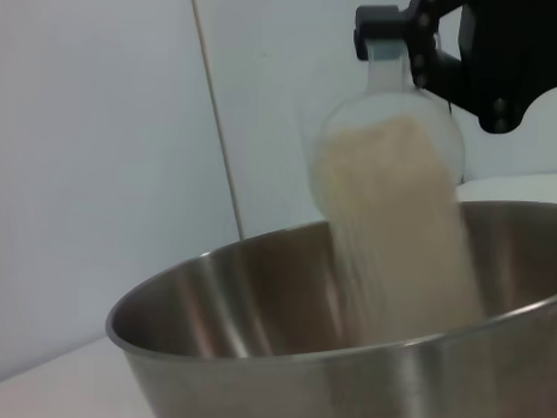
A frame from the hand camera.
larger camera distance the point at (x=480, y=410) or the point at (x=151, y=302) - The point at (x=151, y=302).
nearer the camera, the point at (x=145, y=217) or the point at (x=495, y=369) - The point at (x=495, y=369).
the point at (x=249, y=164) vs the point at (x=550, y=356) closest - The point at (x=550, y=356).
depth to the point at (x=67, y=385) - 51.1 cm.
